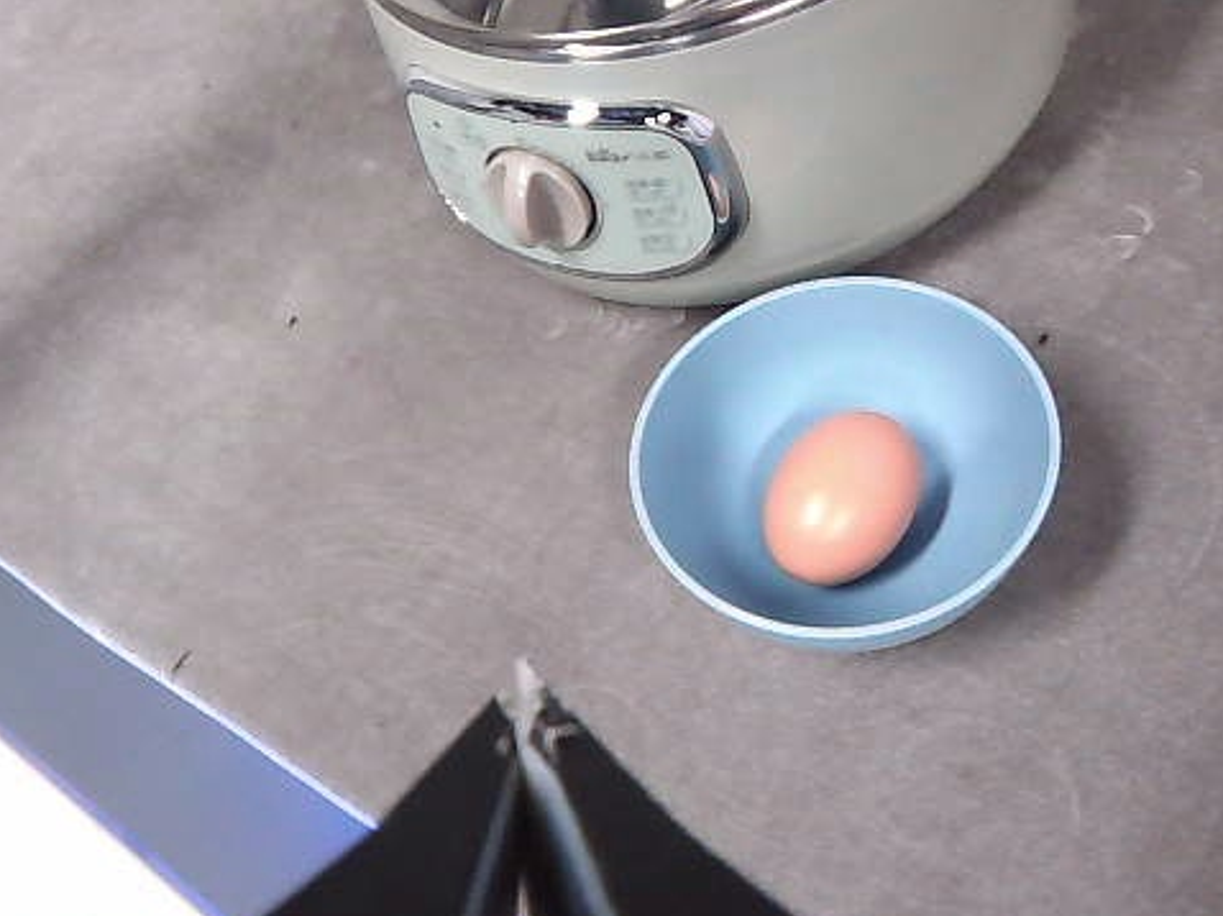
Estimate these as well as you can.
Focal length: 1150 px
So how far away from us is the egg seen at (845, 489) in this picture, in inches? 13.5
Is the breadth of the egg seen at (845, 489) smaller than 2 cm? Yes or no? no
